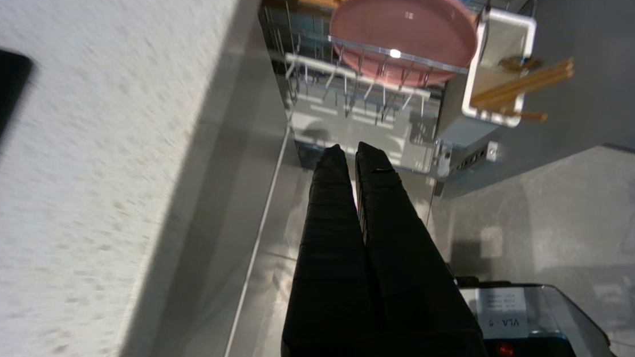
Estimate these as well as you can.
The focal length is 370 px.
depth check: the spot at pixel (562, 269) vs the spot at pixel (452, 132), which is farther
Answer: spot at pixel (562, 269)
Checking: how far is the spot at pixel (284, 167) from the spot at pixel (537, 269) in cm?
Answer: 78.0
What distance separates the spot at pixel (452, 132) from the spot at pixel (515, 344) in cm?
Answer: 48.1
How far does the spot at pixel (562, 269) sit from the spot at pixel (501, 93) in cm?
Answer: 80.1
How far into the scene is the spot at pixel (537, 269), counting from the camera in cm?
Answer: 100.3
